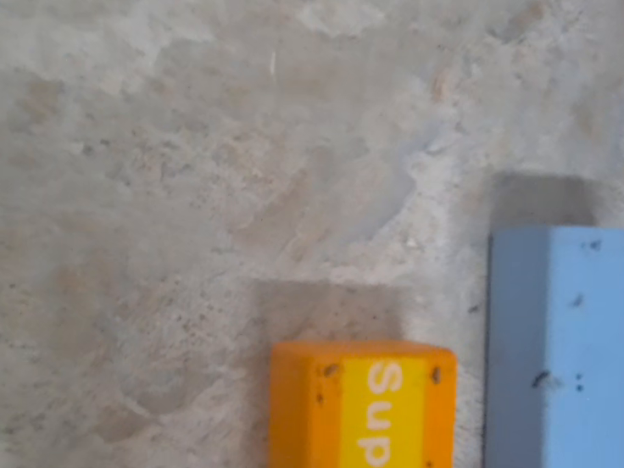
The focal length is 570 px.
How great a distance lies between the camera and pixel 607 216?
0.141 m

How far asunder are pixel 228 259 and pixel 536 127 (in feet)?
0.236

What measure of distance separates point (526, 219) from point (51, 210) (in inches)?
3.75

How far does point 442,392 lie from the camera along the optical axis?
10.1 centimetres

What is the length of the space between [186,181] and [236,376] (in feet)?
0.108

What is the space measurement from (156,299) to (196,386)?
0.016 meters

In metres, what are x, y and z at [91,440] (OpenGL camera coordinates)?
(-0.036, -0.032, -0.085)

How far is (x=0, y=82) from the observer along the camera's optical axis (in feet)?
0.266

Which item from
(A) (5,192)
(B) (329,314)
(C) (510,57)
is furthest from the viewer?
(C) (510,57)

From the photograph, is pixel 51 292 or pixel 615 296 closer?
pixel 51 292

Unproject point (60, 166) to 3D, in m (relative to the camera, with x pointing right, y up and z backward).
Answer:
(-0.040, 0.010, -0.085)

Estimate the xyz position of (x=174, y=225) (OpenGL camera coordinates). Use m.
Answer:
(-0.024, 0.001, -0.094)

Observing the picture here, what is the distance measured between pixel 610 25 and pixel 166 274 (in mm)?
109

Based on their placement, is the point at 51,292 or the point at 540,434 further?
the point at 540,434

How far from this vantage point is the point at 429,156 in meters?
0.119

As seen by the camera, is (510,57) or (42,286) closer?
(42,286)

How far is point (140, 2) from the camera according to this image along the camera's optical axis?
9.2 centimetres

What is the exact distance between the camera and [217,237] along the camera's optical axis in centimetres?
9.7

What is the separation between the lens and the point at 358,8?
0.112 metres

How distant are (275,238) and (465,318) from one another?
0.144 ft

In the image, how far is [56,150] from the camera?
0.085 metres

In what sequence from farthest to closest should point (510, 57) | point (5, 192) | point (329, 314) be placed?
point (510, 57) > point (329, 314) > point (5, 192)

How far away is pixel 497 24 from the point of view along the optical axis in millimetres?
128
